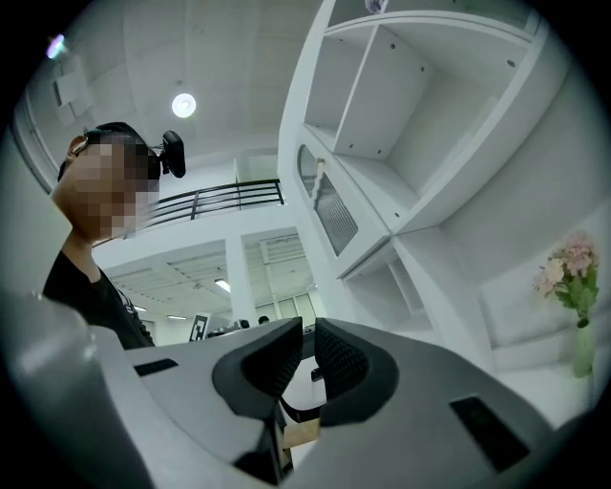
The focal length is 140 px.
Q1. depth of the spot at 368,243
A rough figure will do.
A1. 0.3 m.

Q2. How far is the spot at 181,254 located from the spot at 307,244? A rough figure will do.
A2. 1.9 m.

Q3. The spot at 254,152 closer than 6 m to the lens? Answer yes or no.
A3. Yes.

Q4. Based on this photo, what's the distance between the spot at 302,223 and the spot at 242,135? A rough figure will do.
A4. 3.2 m.

